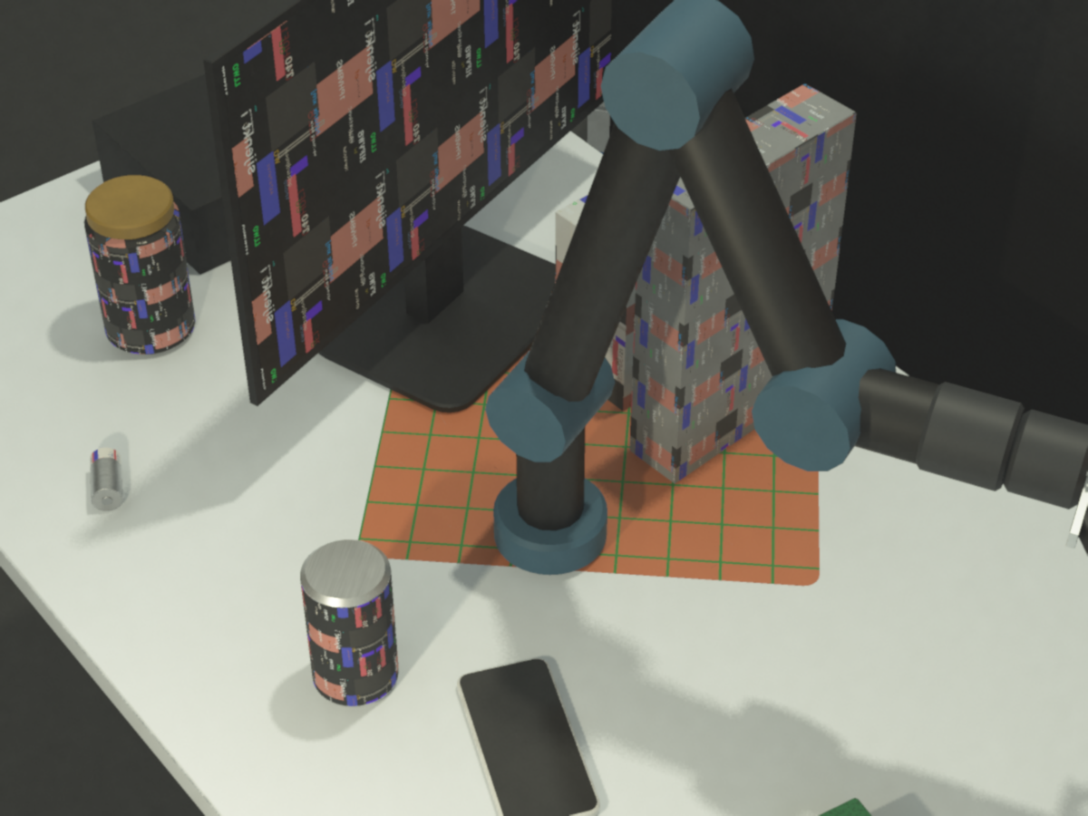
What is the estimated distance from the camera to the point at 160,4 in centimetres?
388.1

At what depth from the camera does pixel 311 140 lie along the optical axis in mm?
1566

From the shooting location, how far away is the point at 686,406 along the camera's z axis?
1669 mm

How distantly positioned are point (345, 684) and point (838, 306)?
1002 mm

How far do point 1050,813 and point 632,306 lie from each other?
530 mm

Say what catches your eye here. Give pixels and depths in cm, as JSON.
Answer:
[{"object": "can", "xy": [350, 622], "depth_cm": 148.0}, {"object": "battery", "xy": [106, 479], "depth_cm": 169.2}]

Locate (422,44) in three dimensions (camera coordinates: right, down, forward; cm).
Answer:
(-9.8, -29.1, 164.6)

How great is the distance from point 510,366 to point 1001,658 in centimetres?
50.8

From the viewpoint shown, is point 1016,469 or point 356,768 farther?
point 356,768

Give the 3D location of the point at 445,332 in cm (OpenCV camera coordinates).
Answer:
(-8.9, -6.8, 184.9)

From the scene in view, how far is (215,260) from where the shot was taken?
192.6cm

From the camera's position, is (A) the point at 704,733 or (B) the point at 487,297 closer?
(A) the point at 704,733

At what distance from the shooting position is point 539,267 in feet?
6.28

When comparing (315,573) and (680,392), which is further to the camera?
(680,392)

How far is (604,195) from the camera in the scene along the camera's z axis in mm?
1377

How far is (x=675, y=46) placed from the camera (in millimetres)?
1272

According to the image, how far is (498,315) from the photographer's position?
1.87 meters

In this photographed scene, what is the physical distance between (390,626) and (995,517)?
524mm
